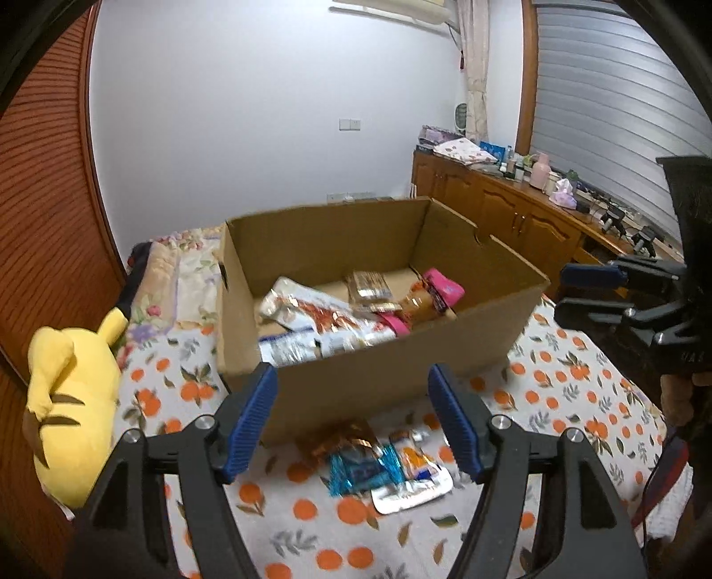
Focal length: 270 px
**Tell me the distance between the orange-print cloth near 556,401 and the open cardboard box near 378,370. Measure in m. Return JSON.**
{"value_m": 0.253}

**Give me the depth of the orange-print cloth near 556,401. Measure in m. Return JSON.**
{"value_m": 0.249}

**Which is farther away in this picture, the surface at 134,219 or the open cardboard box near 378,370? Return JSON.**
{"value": "surface at 134,219"}

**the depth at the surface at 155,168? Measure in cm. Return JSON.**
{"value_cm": 138.0}

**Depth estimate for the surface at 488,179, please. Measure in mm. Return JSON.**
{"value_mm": 1438}

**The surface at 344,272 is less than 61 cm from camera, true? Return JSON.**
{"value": true}

